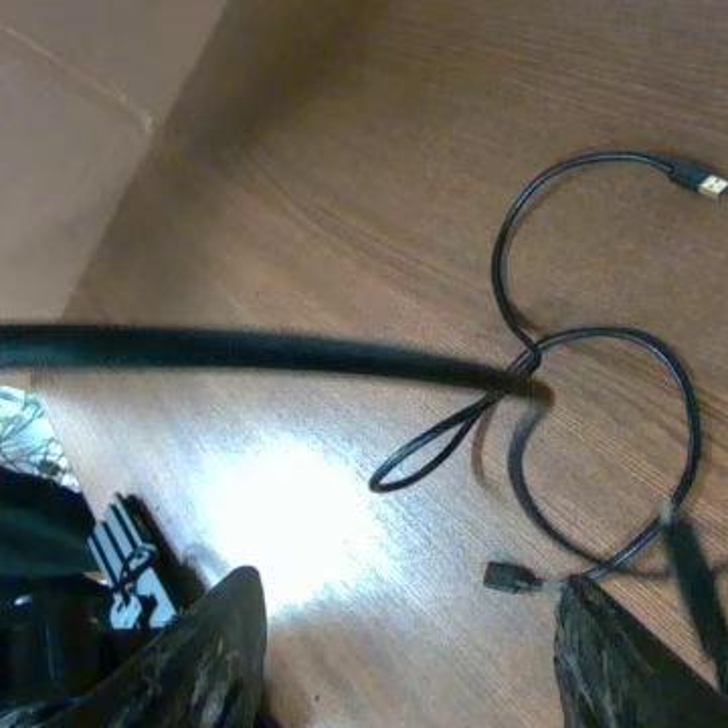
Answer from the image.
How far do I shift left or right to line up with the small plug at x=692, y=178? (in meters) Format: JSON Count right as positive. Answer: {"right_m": 0.160}
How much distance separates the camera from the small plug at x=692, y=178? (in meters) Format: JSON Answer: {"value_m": 0.383}
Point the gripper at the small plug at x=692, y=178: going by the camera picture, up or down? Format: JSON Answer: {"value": "up"}
